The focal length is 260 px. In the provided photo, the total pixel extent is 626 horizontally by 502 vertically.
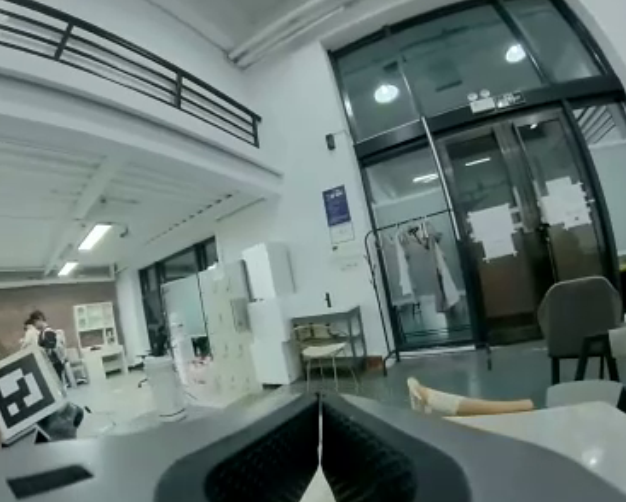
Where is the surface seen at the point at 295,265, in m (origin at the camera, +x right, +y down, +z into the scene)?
(-0.209, 0.175, 3.136)

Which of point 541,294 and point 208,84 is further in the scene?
point 208,84

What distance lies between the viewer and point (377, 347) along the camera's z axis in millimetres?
2584

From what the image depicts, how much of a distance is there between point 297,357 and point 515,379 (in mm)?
2120

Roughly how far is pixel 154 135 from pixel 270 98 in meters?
2.198

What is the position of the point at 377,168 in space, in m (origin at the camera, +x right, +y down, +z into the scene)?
(0.782, -1.017, 3.032)

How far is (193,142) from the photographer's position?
7.215 ft

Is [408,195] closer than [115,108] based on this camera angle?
No

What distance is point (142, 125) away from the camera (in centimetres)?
178.2

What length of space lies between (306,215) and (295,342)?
4.866 ft

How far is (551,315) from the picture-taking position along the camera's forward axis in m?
0.934

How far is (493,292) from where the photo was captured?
90.39 inches

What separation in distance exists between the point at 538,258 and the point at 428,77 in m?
2.465

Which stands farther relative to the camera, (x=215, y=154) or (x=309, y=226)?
(x=309, y=226)

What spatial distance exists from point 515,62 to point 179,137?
12.400 ft

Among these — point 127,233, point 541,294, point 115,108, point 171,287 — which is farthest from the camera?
point 171,287

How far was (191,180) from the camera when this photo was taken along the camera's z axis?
2.451 metres

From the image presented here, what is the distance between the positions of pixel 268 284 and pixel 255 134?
6.935ft

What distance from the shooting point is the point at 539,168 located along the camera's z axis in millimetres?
2088

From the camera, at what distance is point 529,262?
212.8 centimetres

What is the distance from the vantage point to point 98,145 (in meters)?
1.579

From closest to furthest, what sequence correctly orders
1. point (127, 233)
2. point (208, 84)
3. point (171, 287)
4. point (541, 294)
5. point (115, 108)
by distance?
point (115, 108) → point (541, 294) → point (208, 84) → point (127, 233) → point (171, 287)

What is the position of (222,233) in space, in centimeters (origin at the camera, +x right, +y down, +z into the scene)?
(-136.8, -28.0, 381.1)
